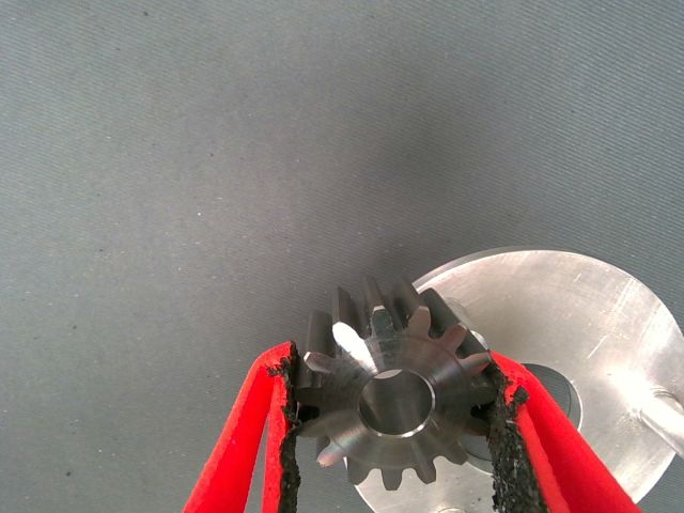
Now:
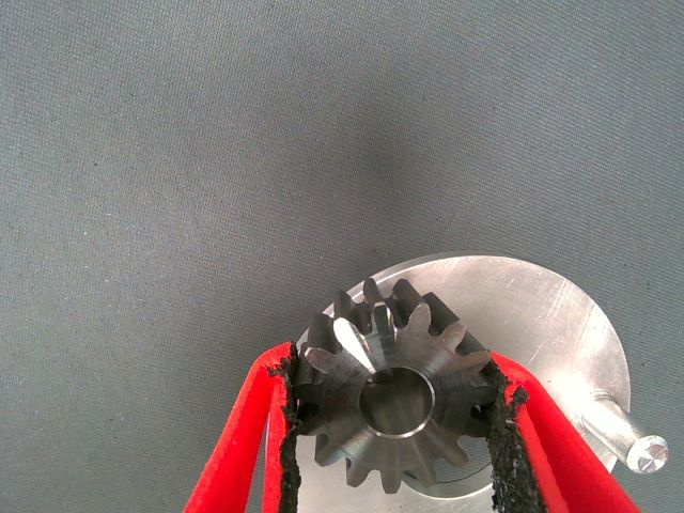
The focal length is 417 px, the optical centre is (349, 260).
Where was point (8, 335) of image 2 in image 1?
[132, 297]
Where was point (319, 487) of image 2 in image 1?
hidden
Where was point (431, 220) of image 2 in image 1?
[504, 215]
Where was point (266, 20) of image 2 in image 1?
[366, 29]
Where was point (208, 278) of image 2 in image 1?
[299, 258]
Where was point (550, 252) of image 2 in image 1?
[618, 251]
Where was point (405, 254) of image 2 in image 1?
[479, 246]
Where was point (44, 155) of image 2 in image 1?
[171, 146]
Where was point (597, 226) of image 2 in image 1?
[669, 227]
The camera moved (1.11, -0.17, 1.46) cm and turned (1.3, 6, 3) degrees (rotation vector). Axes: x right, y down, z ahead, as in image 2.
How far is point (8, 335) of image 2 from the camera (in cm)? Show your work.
Same point in image 1: (132, 297)
Lens distortion: small
Corrected for the turn = (132, 297) rotated by (-1.3, -6, -3) degrees = (75, 322)
Shift in x = 75 - 8 = 67 px
Pixels from centre = 75 - 349 = -274 px
Depth = (focal length * move right - pixels from centre * move ahead) / shift = (417 * 1.11 - (-274) * 1.46) / 67 = (462.87 - (-400.04)) / 67 = 862.91 / 67 = 12.9 cm
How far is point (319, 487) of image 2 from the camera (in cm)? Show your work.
Same point in image 1: hidden, so can't triangulate
Estimated depth ~ 14.3 cm
